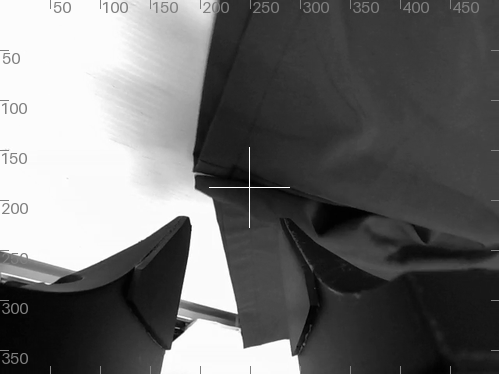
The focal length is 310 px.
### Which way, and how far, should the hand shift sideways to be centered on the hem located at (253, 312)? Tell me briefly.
Close to 0.016 m right.

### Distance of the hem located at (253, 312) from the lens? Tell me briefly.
About 0.320 m.

